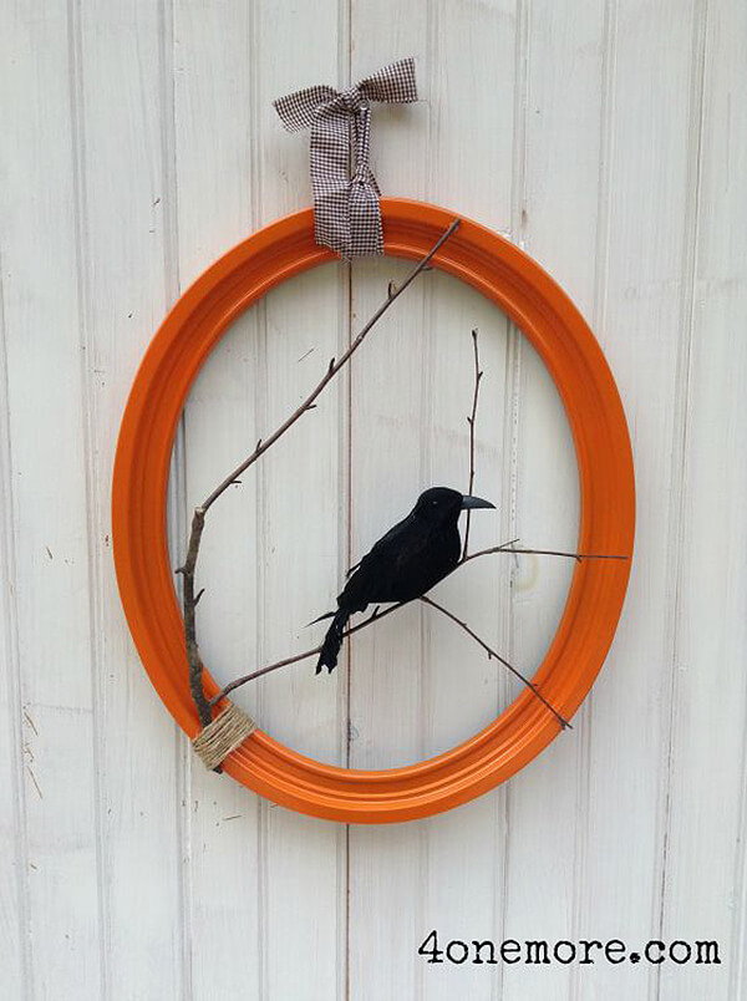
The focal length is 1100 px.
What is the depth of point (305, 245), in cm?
88.0
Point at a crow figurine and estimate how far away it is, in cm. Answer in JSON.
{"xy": [402, 562], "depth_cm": 85.4}
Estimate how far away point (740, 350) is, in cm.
92.6
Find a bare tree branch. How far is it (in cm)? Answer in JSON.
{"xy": [239, 469], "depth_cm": 84.1}
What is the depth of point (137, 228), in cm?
90.2
